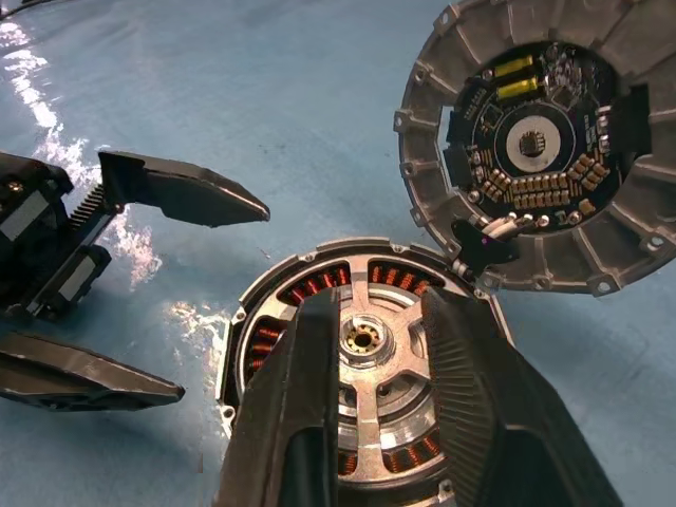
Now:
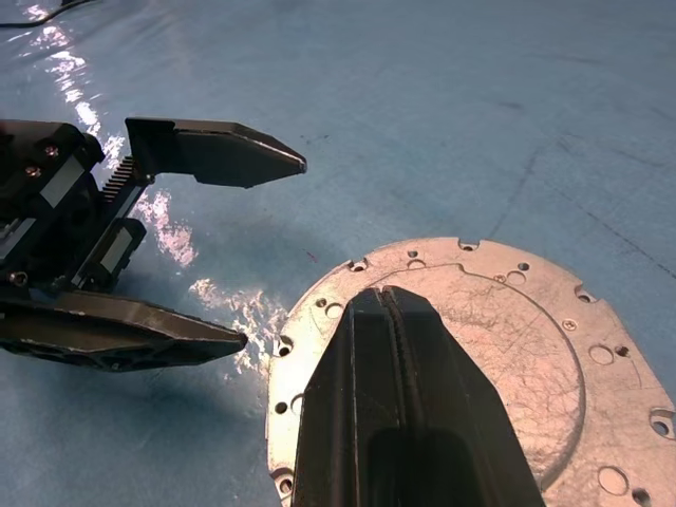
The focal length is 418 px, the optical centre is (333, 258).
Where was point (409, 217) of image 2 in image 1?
[352, 220]
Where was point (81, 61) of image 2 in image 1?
[44, 61]
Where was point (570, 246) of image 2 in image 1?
hidden
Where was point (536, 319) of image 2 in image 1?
hidden
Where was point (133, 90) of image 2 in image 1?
[98, 93]
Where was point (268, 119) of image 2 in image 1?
[229, 128]
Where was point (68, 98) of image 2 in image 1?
[27, 99]
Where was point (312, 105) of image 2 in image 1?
[270, 116]
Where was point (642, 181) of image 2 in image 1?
hidden
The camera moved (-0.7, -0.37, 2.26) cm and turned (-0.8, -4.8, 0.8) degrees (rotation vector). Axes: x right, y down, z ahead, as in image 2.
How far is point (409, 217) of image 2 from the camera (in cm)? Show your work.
Match in image 1: (352, 220)
Lens distortion: small
Corrected for the turn = (352, 220) rotated by (0.8, 4.8, -0.8) degrees = (387, 213)
Parallax in x = 387 − 409 = -22 px
Pixels from centre = 387 − 333 = 54 px
Depth = (focal length × move right − pixels from centre × move ahead) ÷ parallax = (418 × (-0.7) − 54 × 2.26) ÷ (-22) = (-292.6 − 122.04) ÷ (-22) = -414.64 ÷ (-22) = 18.8 cm
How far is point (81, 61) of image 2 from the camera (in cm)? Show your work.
Match in image 1: (44, 61)
Lens distortion: small
Corrected for the turn = (44, 61) rotated by (0.8, 4.8, -0.8) degrees = (89, 68)
Parallax in x = 89 − 81 = 8 px, too small to triangulate
Depth by eye ≈ 39.7 cm
